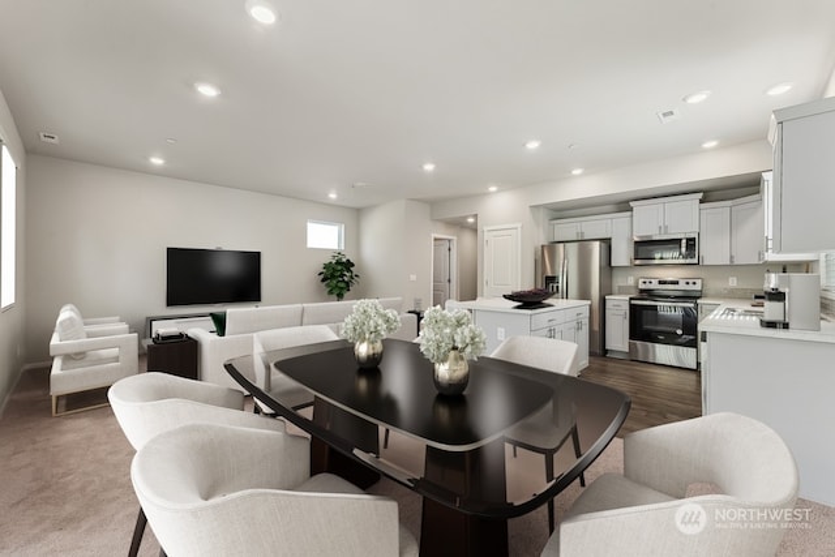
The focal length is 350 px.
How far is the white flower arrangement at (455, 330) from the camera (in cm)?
134.0
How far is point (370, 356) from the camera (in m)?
1.74
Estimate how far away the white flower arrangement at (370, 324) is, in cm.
175.1
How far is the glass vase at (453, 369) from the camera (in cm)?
134.3
